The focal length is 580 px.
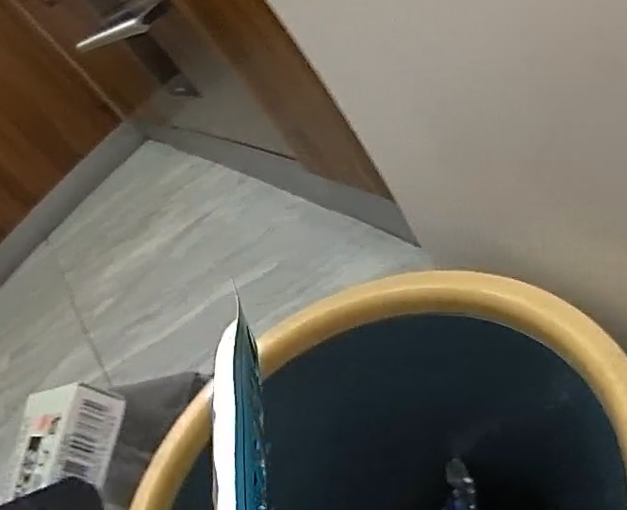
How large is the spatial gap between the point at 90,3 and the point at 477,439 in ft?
3.172

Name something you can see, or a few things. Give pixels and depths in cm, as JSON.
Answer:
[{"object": "blister pack", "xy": [241, 429], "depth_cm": 11.4}]

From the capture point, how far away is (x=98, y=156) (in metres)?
1.672

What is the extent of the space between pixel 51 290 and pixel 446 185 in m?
1.262

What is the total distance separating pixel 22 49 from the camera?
1.459 m

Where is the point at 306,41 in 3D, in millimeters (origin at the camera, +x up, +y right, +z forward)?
(109, -1, 281)

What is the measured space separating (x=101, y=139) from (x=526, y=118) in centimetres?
165.8

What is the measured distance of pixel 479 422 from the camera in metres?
0.331

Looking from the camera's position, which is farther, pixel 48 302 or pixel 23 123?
pixel 23 123

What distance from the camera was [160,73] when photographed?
983mm

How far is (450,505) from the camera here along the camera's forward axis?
0.350 metres

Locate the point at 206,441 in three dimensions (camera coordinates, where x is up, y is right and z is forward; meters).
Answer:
(-0.101, -0.058, 0.301)

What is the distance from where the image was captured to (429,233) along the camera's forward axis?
13.47 inches

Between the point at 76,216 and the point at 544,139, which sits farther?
the point at 76,216

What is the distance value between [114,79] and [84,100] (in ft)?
1.120

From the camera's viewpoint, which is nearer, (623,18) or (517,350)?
(623,18)

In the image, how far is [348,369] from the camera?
32.2cm

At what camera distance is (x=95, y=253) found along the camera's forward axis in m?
1.327
